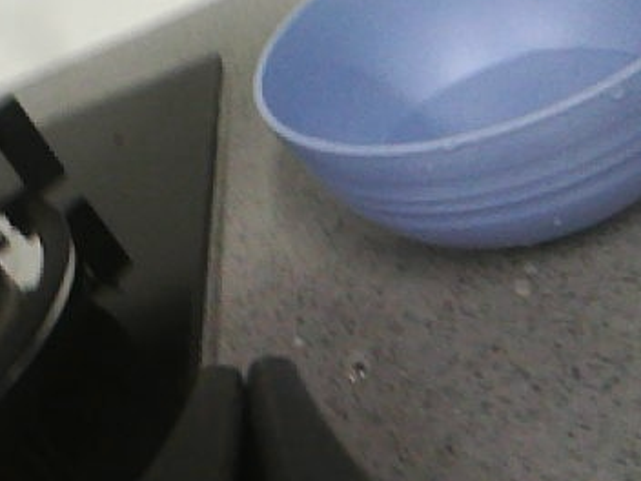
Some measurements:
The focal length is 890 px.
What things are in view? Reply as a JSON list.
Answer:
["bowl", "countertop", "stove", "gripper fingers"]
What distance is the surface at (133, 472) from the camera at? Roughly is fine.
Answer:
11in.
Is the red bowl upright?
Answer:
The bowl is blue, and upright.
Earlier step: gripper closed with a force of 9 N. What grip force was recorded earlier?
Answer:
9 N
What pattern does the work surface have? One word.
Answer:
Speckled
